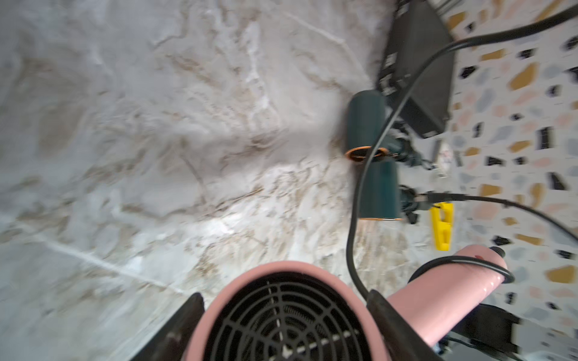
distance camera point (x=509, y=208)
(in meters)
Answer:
0.599m
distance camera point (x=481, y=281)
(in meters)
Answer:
0.167m
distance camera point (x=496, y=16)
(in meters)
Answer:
0.547m
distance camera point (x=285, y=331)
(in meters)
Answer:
0.068m
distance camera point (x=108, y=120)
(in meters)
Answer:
0.240m
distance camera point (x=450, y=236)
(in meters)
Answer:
0.552m
